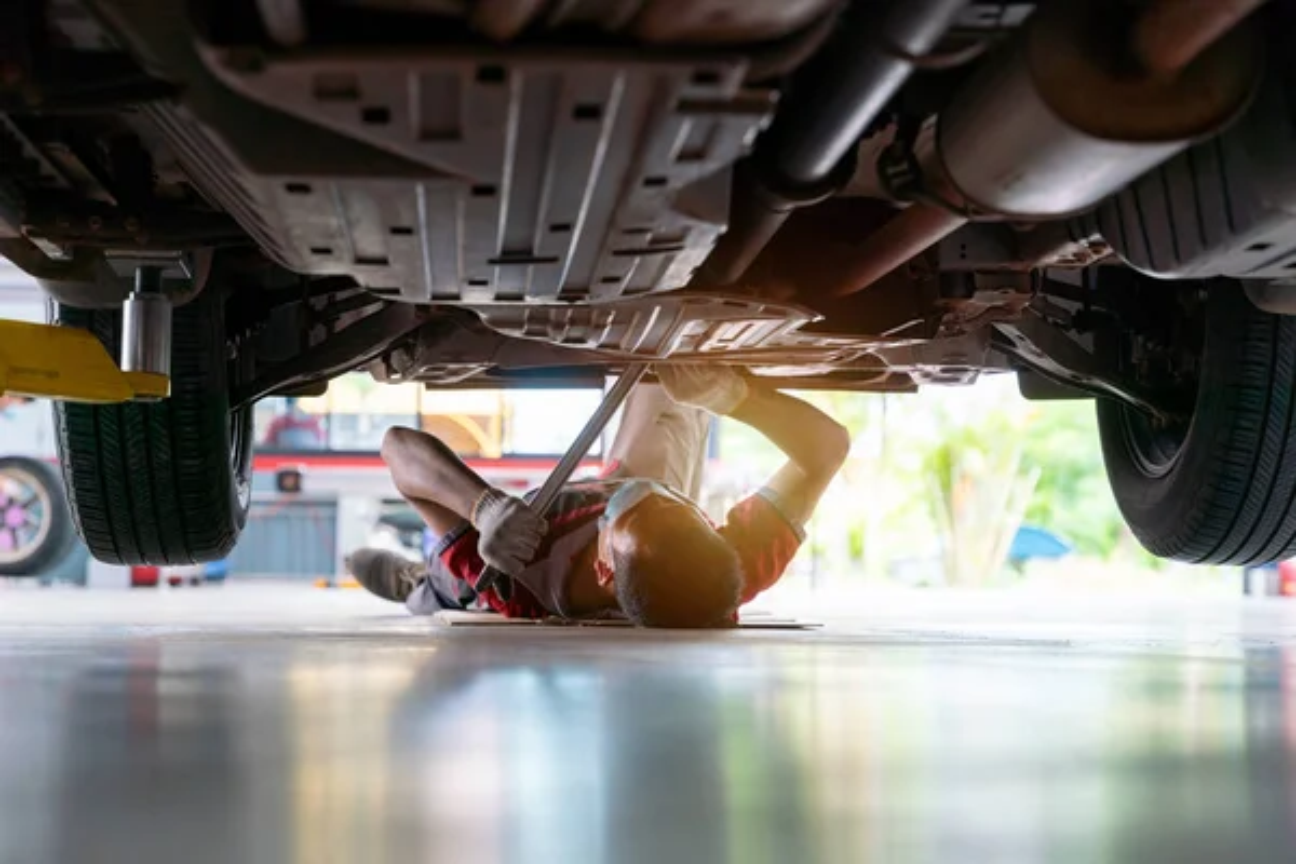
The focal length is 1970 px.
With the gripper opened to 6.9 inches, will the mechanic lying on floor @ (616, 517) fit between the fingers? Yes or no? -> no
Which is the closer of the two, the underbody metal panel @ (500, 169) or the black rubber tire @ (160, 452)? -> That's the underbody metal panel.
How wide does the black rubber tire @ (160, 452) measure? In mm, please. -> That'd be about 281 millimetres.
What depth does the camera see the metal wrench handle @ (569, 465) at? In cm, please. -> Somewhere near 315 centimetres.
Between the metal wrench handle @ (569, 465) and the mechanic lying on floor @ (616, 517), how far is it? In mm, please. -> 114 millimetres or so.
